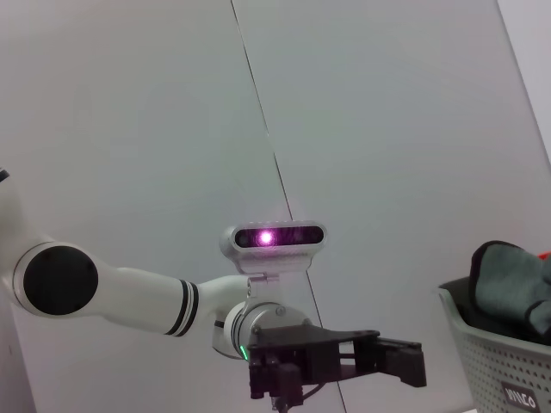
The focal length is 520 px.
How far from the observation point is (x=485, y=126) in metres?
0.744

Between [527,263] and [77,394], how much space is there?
0.579 metres

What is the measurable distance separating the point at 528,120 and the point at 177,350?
585mm

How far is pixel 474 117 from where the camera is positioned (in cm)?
74.4

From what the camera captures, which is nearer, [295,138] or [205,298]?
[205,298]

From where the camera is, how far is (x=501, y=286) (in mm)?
518

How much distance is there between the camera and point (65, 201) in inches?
28.04

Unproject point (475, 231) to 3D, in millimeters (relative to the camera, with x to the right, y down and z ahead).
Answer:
(272, 33, 734)

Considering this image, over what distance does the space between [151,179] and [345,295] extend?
0.312 metres

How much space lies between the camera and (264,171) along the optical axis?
728 millimetres

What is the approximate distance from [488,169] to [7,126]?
2.179 ft

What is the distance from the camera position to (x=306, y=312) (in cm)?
71.9

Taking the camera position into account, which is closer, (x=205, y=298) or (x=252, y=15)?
(x=205, y=298)

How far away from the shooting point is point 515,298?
497mm

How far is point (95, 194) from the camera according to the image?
28.17 inches

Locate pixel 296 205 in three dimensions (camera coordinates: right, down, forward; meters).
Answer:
(0.022, -0.004, 0.727)

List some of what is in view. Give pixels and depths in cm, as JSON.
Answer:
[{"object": "box", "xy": [496, 361], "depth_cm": 47.4}]
